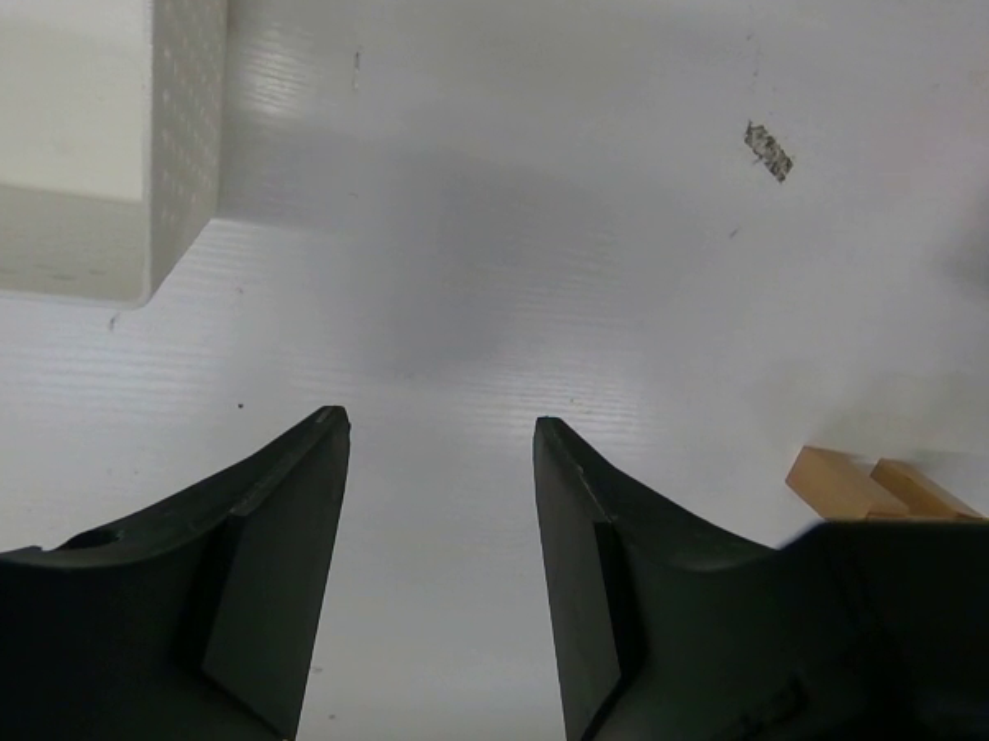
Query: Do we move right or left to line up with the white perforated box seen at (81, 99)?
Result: Left.
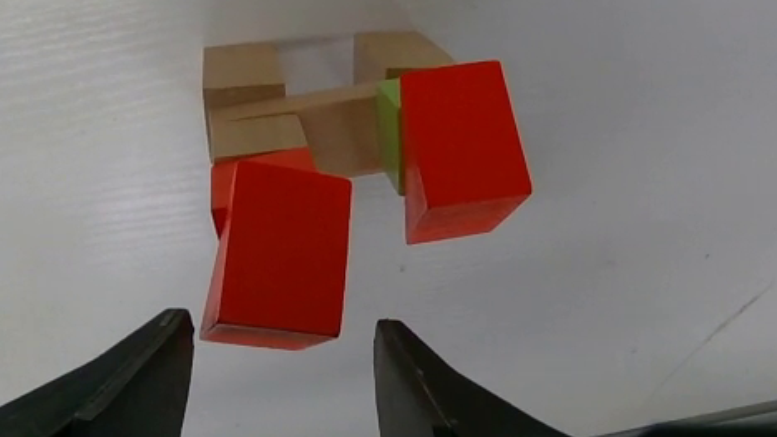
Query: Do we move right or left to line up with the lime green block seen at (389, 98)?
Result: Right.
